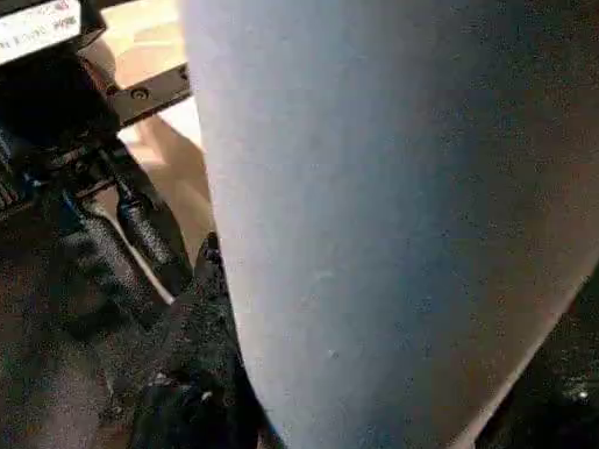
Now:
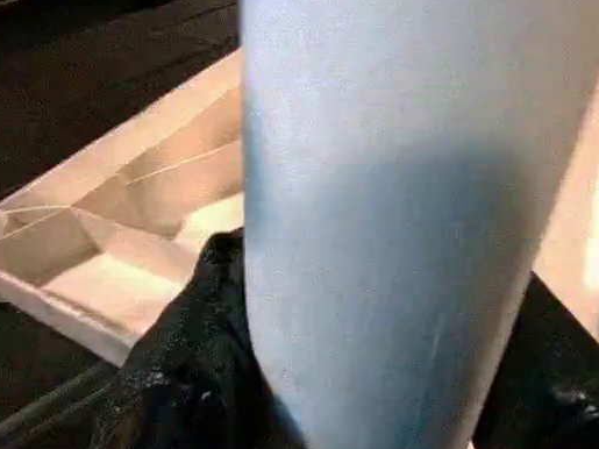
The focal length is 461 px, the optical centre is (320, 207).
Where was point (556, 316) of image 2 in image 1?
on the gripper
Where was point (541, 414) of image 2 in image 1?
on the gripper
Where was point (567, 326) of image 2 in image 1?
on the gripper
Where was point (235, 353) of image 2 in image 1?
on the gripper
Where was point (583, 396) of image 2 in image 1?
on the gripper
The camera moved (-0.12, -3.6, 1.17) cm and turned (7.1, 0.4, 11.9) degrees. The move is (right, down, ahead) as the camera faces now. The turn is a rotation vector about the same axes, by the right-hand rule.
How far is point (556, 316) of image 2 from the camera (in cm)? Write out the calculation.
Same point in image 1: it moves with the camera, so can't triangulate
Depth by eye ≈ 7.4 cm
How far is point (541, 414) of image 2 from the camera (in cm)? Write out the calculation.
Same point in image 1: it moves with the camera, so can't triangulate
Depth by eye ≈ 6.5 cm
